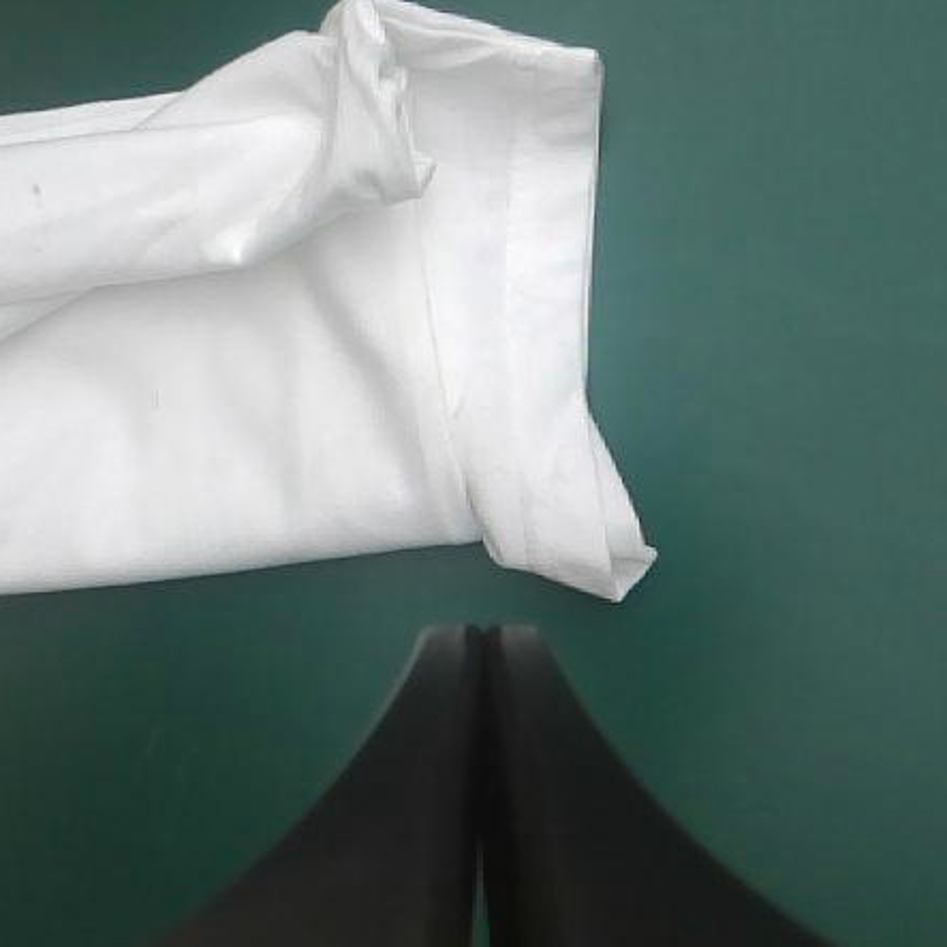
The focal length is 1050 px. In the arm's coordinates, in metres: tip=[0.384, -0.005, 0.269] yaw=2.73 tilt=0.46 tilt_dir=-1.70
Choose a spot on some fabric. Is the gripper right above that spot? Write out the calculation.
Fabric: pixel (246, 319)
Where the gripper would land: (557, 587)
Offset right in the image ≈ -0.095 m
Offset up in the image ≈ 0.077 m
Image right, in the arm's axes = (cos(yaw), sin(yaw)) = (cos(2.73), sin(2.73)) = (-0.916, 0.400)
Image up, in the arm's axes = (-sin(yaw), cos(yaw)) = (-0.400, -0.916)
Move = offset right × image right + offset up × image up = -0.095 × (-0.916, 0.400) + 0.077 × (-0.400, -0.916) = (0.056, -0.109) m
Goal = tip + move = (0.384, -0.005) + (0.056, -0.109) = (0.440, -0.114) m
Distance to move = √(0.056² + (-0.109)²) = 0.123 m
Lined up (within 0.02 m)? 0.123 ≥ 0.02, so no
